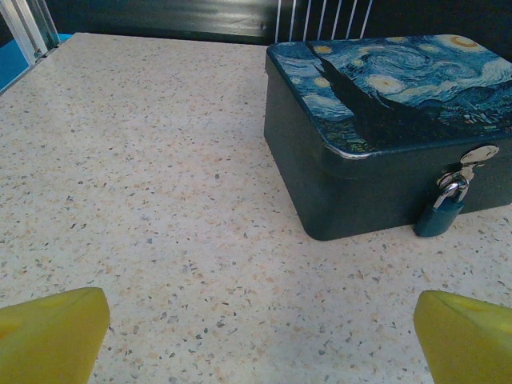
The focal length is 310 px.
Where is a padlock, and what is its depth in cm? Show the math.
Location: (438, 216)
Opposite edges: (424, 236), (465, 177)
Apparent size = √((465 − 424)² + (236 − 177)²) = 72 px
Physical size ≈ 4.6 cm
Distance from the camera = focal length × physical size ÷ apparent size = 310 × 4.6 ÷ 72 = 19.8 cm
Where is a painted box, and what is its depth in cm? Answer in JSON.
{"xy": [372, 118], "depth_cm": 16.7}
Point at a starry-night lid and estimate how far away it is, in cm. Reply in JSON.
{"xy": [374, 95], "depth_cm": 18.3}
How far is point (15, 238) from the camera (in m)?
0.192
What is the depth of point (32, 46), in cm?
40.3
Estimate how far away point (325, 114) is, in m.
0.168
